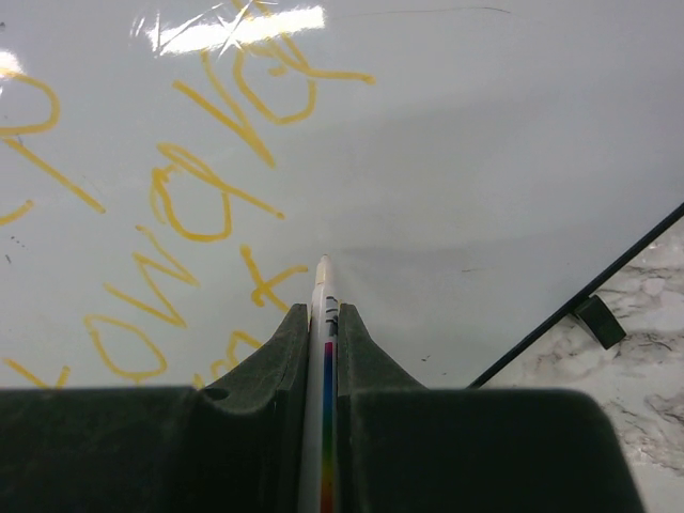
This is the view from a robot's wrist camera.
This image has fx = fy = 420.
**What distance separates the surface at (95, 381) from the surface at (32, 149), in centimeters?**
About 11.6cm.

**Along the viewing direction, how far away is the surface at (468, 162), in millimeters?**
Depth: 188mm.

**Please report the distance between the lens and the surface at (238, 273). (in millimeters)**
Maybe 198mm.

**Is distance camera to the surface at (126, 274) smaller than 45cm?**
yes

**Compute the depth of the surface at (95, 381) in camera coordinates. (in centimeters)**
About 21.4cm.

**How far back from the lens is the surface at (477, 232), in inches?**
7.9in.

